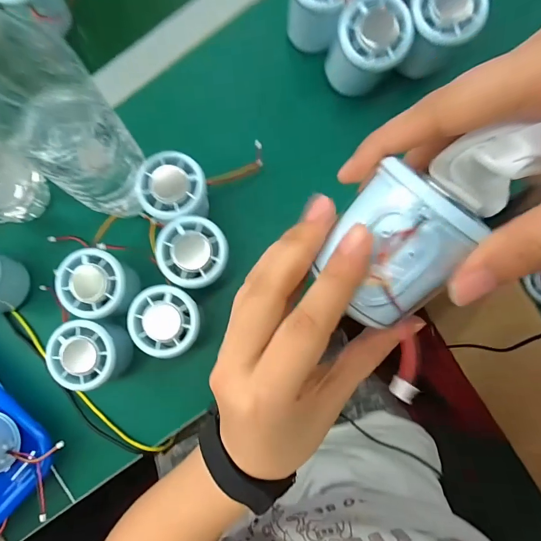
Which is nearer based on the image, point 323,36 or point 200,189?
point 200,189

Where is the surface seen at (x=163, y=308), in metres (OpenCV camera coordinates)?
(-0.088, 0.032, 0.287)

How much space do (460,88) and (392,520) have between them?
0.284m

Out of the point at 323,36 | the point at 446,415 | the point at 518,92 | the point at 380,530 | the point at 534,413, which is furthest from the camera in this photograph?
the point at 446,415

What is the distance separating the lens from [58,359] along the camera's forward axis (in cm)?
27.4

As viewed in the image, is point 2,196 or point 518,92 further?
point 2,196

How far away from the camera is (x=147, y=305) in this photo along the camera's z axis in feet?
0.934

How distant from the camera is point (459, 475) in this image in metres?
0.560

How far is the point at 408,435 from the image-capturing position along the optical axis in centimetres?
47.3

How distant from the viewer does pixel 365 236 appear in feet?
0.493

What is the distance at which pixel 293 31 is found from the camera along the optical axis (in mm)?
373

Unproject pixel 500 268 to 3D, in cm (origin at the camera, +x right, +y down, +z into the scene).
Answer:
(8.0, 0.1, 14.1)

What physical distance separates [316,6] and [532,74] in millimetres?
254

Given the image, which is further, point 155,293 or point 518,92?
point 155,293

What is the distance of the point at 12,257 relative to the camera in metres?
0.328

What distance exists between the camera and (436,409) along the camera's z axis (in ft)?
1.943

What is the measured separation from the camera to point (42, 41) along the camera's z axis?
0.190 metres

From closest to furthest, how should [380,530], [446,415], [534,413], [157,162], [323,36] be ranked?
[380,530], [157,162], [323,36], [534,413], [446,415]

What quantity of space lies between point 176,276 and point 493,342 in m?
0.394

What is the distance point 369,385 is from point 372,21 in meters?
0.420

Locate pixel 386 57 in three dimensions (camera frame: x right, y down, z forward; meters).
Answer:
(0.090, -0.169, 0.326)

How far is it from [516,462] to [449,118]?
0.527 metres

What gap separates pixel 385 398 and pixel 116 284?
0.410 metres
